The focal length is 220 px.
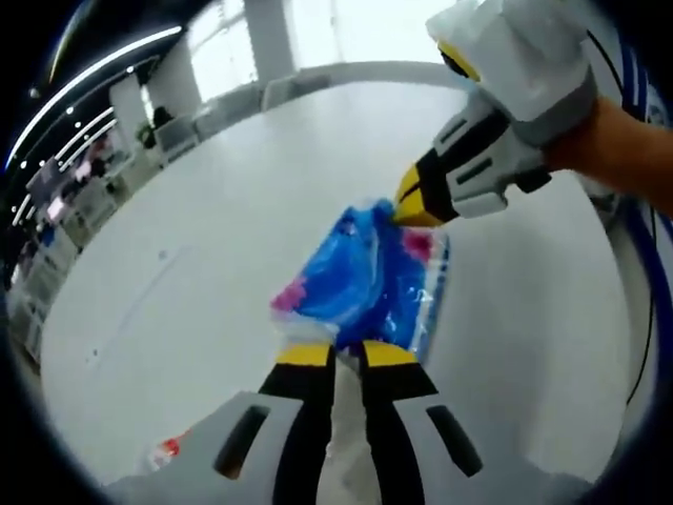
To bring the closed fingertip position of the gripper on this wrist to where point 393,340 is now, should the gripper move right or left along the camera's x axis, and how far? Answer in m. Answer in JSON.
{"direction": "right", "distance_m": 0.032}

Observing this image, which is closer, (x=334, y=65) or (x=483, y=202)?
(x=483, y=202)

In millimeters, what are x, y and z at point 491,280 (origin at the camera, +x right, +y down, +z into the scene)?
(126, 29, 163)

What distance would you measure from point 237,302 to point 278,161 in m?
0.284

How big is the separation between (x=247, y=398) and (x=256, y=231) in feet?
0.687

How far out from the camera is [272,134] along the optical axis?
0.518m

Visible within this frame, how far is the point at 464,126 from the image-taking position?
12.3 centimetres

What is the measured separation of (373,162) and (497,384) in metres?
0.319

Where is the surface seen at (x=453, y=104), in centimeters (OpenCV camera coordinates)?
(40.4, -53.5, 64.2)

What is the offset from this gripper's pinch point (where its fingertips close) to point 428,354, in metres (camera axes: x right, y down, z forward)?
(0.059, 0.022, 0.009)

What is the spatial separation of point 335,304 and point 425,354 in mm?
71

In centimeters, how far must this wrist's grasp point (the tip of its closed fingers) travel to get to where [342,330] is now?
0.5

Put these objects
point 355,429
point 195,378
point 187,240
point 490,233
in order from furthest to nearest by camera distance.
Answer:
point 187,240, point 490,233, point 195,378, point 355,429

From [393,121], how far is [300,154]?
260mm

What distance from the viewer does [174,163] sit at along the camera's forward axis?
0.577 m

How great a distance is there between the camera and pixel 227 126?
174.8cm

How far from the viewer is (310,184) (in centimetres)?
29.7

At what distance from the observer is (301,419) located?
0.172 feet

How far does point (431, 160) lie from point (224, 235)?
0.240 meters

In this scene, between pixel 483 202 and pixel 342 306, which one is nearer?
pixel 483 202

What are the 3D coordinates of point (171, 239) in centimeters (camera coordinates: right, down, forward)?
(-26.0, -1.2, 26.0)

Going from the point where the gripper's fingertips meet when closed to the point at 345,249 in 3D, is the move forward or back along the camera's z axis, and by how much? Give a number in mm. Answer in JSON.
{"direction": "forward", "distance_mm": 45}

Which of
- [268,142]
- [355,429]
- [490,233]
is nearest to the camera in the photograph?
[355,429]

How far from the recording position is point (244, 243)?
0.757 ft

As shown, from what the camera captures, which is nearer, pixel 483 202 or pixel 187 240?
pixel 483 202

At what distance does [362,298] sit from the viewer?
5.38 inches

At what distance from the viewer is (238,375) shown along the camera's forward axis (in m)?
0.133
